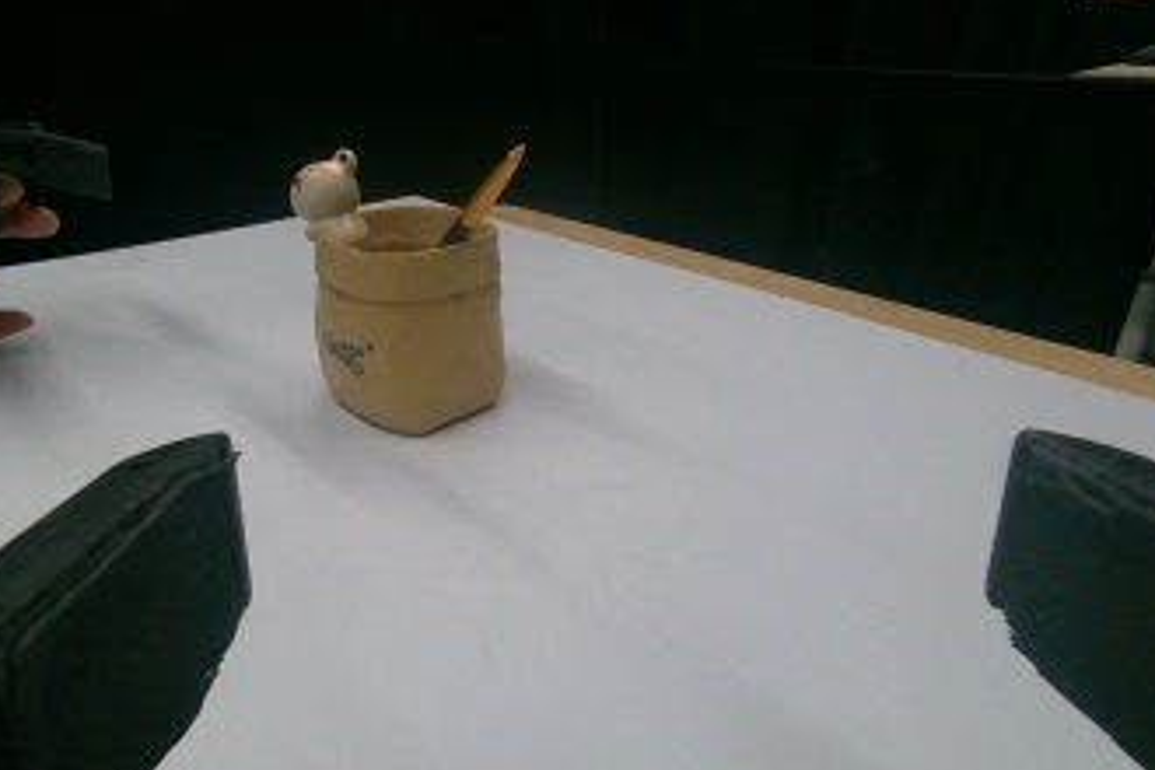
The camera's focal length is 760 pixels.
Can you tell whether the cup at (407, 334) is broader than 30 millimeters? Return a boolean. true
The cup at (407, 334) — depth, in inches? about 11.4 inches
